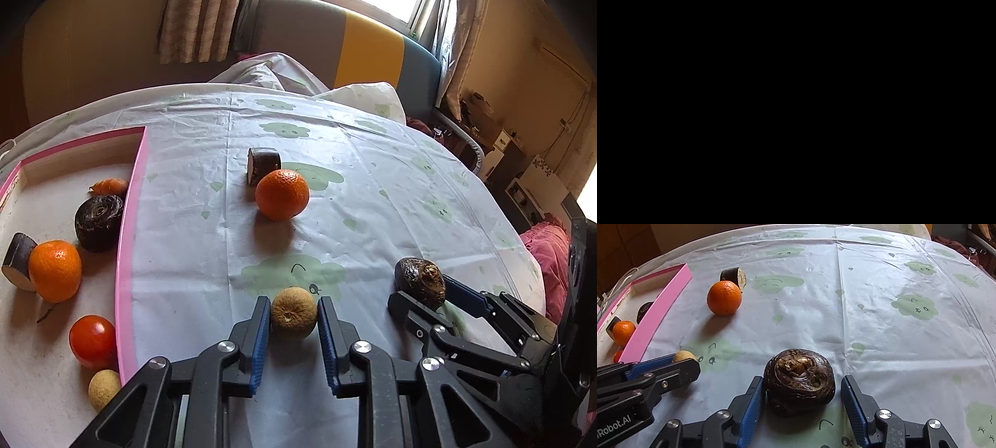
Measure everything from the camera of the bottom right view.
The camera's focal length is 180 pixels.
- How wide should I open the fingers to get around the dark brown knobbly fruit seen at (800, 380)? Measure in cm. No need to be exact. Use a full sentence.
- To fit around the dark brown knobbly fruit seen at (800, 380), the fingers should spread 4 cm.
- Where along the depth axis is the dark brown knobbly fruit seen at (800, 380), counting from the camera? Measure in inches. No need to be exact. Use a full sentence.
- The dark brown knobbly fruit seen at (800, 380) lies at roughly 4 in from the camera.
